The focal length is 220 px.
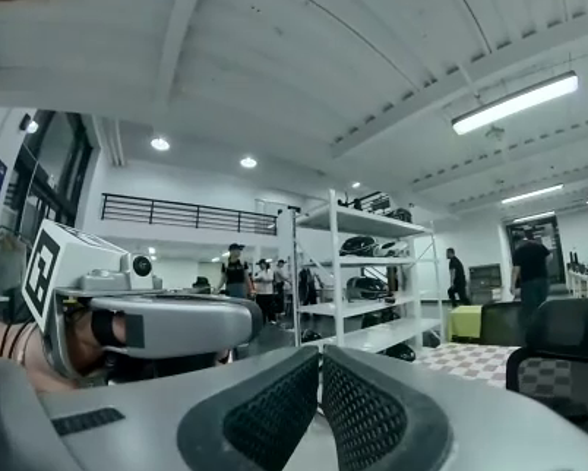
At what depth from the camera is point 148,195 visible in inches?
266.32

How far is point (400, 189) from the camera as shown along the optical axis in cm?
358.0

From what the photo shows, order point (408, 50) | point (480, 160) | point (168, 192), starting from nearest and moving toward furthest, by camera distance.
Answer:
1. point (408, 50)
2. point (480, 160)
3. point (168, 192)

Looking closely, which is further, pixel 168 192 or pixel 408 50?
pixel 168 192

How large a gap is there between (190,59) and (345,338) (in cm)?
290.8

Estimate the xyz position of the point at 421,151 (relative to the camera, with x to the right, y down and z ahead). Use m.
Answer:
(1.776, -1.201, 2.700)

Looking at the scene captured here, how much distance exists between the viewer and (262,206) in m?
8.552

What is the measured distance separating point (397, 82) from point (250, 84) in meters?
1.310

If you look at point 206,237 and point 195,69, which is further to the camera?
point 206,237

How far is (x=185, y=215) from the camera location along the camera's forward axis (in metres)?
7.138

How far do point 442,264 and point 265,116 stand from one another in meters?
5.673

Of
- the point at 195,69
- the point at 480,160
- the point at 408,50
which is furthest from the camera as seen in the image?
the point at 480,160

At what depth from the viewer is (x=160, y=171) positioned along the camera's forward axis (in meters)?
7.051

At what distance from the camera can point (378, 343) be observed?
191.6cm

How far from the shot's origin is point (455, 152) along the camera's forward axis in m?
2.635

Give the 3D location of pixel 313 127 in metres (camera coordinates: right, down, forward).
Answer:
(0.207, -1.225, 2.373)

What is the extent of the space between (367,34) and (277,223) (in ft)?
24.966

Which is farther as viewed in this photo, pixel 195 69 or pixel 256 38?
pixel 195 69

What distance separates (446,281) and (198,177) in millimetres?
8612

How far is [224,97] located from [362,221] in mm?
1812

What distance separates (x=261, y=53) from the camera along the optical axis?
4.736 ft

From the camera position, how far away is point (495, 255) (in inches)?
167.43

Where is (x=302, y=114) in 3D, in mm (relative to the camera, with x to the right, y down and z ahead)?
(65, -1268, 2167)
